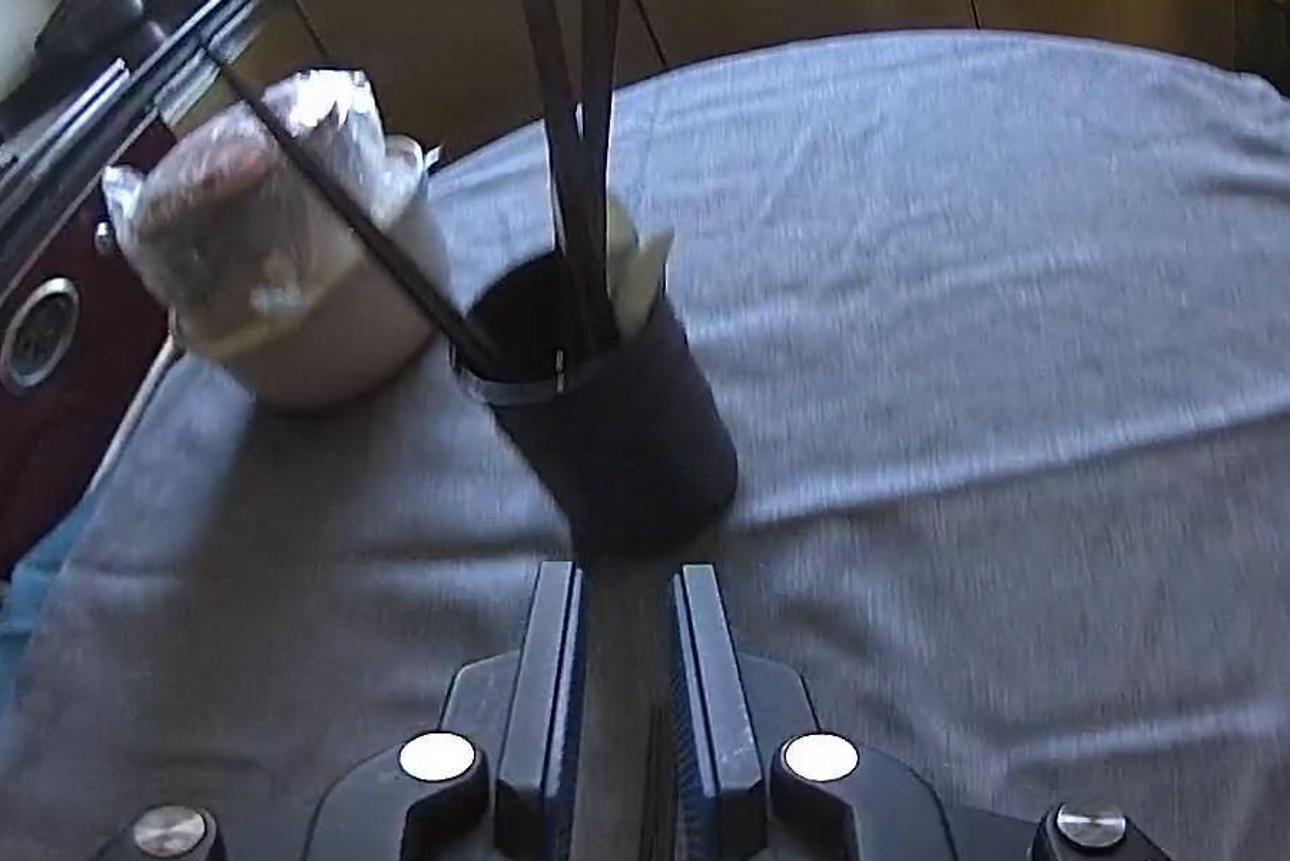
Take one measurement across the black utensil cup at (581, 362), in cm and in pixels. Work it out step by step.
True size: about 12.3 cm
Opposite edges: (517, 267), (696, 535)
Size in pixels = sqrt((696 - 517)^2 + (535 - 267)^2) = 322 px
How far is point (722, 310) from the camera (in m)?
0.429
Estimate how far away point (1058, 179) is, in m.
0.400
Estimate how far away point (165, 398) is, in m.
0.590
